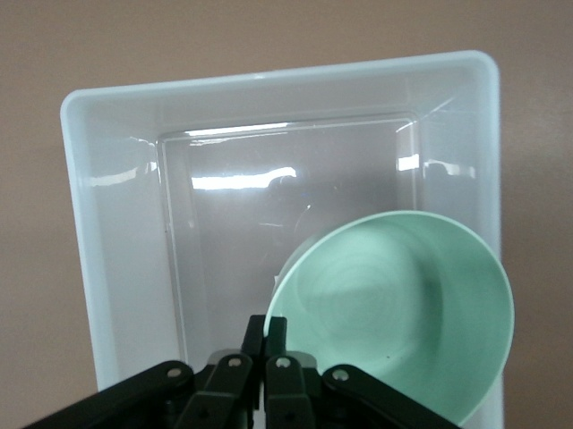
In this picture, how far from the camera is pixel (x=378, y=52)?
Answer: From the viewpoint of this photo, pixel (x=378, y=52) is 27.7 centimetres away.
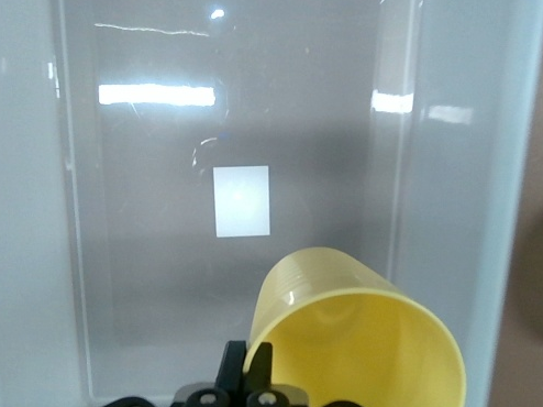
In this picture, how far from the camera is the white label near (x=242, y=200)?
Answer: From the viewpoint of this photo, the white label near (x=242, y=200) is 28.0 centimetres away.
